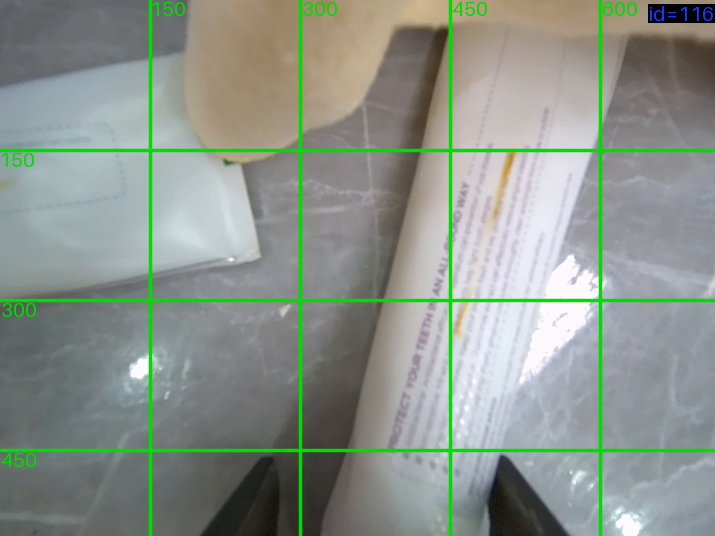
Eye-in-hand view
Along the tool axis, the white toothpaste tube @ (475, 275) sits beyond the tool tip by 0.014 meters.
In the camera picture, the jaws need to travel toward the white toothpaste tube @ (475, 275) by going up.
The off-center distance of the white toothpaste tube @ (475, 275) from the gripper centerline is 0.020 meters right.
